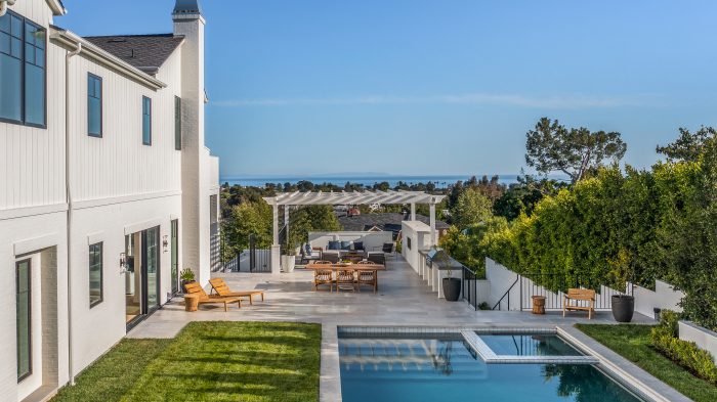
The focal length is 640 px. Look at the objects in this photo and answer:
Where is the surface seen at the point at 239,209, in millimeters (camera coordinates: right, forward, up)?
(-6544, 35125, -449)

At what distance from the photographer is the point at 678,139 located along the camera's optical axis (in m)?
35.1

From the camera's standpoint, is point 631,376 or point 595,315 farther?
point 595,315

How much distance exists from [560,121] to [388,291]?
1331 inches

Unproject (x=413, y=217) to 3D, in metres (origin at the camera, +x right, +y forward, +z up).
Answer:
(2.38, 27.88, -0.71)

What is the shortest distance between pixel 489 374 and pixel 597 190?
778cm

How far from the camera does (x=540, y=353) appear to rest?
40.8ft

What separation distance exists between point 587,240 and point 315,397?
10.6m

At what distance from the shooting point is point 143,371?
1004 centimetres

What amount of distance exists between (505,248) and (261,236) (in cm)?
1486

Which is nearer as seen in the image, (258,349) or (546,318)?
(258,349)

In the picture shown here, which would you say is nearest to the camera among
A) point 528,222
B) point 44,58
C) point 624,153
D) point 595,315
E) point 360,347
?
point 44,58

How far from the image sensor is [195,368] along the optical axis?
1030 centimetres

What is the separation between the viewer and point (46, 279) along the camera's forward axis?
9.04 m

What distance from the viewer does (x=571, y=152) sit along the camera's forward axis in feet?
158

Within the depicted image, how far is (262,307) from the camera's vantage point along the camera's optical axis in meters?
16.1

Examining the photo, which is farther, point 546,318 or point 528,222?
point 528,222

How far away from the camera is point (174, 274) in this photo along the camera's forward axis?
56.1 ft

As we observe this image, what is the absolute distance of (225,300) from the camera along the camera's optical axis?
15.5 metres

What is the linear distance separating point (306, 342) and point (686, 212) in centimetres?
856

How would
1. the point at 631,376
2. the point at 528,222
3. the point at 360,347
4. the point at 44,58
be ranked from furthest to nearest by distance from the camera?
the point at 528,222 > the point at 360,347 > the point at 631,376 > the point at 44,58

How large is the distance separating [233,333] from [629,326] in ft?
27.9

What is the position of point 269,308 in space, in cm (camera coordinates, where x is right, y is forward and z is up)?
(-220, 1594, -268)
